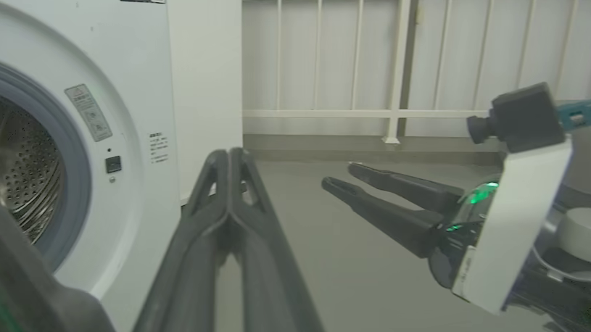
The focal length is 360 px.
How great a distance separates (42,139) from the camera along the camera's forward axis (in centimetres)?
42.1

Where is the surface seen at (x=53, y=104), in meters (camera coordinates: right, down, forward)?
(-0.300, -0.076, 0.397)

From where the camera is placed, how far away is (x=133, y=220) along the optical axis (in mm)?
519

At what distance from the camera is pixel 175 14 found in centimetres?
102.2

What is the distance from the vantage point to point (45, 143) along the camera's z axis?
426 mm

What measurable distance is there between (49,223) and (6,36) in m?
0.255

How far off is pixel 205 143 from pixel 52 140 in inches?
32.89

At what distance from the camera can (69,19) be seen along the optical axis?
36.9 cm

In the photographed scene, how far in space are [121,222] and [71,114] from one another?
181 mm

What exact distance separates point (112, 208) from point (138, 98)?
169mm

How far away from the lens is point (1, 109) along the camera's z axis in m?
0.379

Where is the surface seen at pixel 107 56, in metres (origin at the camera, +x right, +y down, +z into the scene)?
(-0.238, -0.138, 0.414)

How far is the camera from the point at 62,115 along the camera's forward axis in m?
0.410

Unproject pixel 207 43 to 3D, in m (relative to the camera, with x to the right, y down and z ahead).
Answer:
(-0.295, -0.416, 1.153)

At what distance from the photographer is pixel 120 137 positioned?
0.470 meters

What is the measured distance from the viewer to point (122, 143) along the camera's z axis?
0.475 meters
